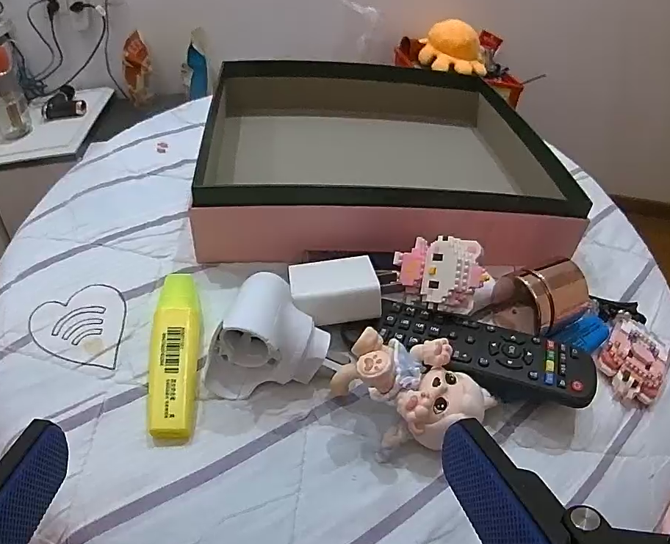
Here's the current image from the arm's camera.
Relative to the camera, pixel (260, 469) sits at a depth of 19 centimetres.
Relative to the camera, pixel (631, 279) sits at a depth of 33 centimetres.
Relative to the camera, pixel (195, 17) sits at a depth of 106 centimetres.
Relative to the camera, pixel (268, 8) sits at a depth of 109 centimetres.
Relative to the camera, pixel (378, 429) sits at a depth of 22 centimetres.
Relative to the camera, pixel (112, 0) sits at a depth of 97 centimetres.
